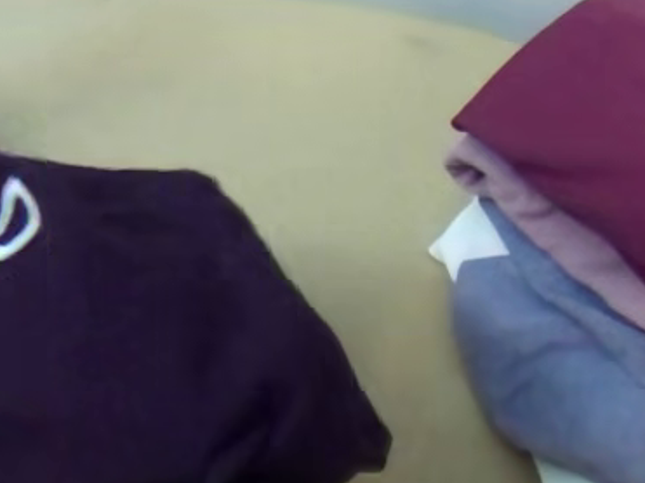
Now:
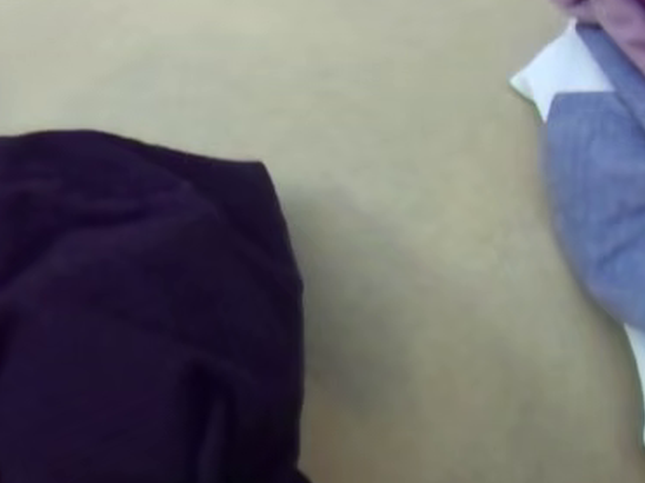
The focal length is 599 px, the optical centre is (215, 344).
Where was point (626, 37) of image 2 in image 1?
[514, 210]
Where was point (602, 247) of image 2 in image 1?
[504, 389]
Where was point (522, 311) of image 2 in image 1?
[441, 448]
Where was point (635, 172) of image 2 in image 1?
[527, 324]
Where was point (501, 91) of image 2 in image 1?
[420, 259]
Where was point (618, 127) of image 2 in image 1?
[511, 287]
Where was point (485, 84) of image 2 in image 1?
[407, 255]
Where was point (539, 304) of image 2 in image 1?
[456, 441]
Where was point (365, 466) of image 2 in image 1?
out of view
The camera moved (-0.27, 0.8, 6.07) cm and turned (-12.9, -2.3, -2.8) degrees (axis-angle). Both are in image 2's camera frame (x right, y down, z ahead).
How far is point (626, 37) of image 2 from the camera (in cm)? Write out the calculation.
Same point in image 1: (514, 210)
Lens distortion: too large to triangulate
Depth by eye ≈ 16.7 cm
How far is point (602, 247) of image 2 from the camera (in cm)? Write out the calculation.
Same point in image 1: (504, 389)
Lens distortion: too large to triangulate
Depth by eye ≈ 20.0 cm
